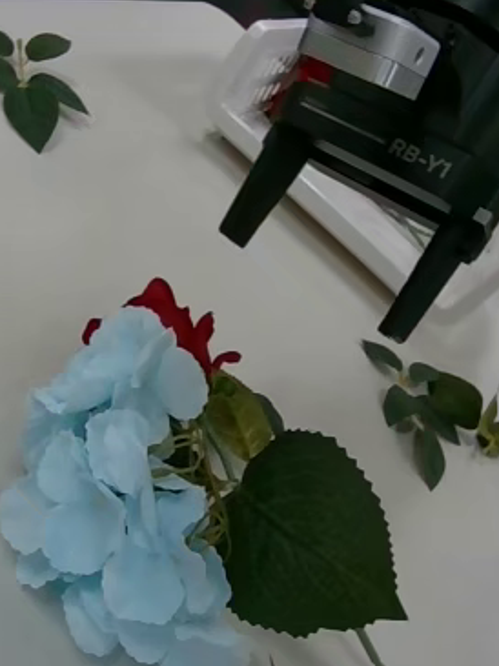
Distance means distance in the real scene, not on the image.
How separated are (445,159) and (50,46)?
1.502 ft

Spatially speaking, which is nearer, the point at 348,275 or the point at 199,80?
the point at 348,275

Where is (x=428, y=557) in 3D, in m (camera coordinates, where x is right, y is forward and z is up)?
(0.132, 0.523, -0.166)

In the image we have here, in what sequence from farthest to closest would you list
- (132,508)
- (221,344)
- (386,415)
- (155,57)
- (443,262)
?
(155,57)
(386,415)
(221,344)
(443,262)
(132,508)

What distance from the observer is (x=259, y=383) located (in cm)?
54.0

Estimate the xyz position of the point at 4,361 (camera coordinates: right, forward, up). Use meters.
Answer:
(-0.140, 0.403, -0.016)

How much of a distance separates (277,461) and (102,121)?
448mm

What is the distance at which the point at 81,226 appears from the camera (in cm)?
53.4

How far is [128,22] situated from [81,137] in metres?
0.323

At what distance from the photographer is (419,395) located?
0.667 m

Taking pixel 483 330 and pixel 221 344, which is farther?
pixel 483 330

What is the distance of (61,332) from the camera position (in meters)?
0.447

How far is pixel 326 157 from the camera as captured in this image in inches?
14.08

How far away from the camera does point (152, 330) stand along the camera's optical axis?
34.4cm

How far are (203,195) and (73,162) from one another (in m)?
0.140

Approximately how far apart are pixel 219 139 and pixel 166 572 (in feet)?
1.967

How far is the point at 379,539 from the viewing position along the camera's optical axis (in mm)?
299

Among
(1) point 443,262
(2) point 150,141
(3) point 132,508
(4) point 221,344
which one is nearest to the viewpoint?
(3) point 132,508

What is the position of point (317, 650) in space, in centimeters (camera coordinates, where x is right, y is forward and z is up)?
(3.9, 40.0, -18.2)

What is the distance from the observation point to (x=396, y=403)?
2.069 feet

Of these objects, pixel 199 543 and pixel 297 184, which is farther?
pixel 297 184

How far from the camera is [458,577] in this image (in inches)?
20.77

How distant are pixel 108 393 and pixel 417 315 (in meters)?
0.150
